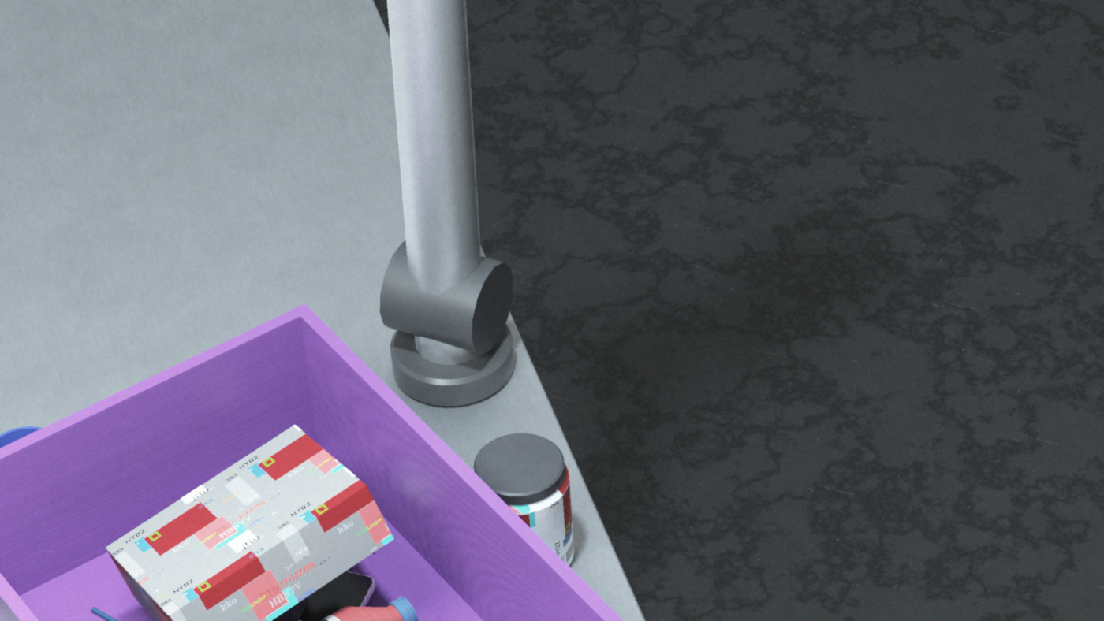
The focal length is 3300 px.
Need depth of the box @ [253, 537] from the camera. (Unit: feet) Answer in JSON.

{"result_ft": 9.2}

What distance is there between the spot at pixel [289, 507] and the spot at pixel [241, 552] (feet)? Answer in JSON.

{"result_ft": 0.2}

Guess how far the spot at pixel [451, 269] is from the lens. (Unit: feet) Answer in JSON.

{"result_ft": 10.1}

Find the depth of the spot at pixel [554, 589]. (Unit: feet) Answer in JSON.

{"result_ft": 9.1}

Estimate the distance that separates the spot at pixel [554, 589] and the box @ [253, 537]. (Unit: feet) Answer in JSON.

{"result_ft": 0.9}

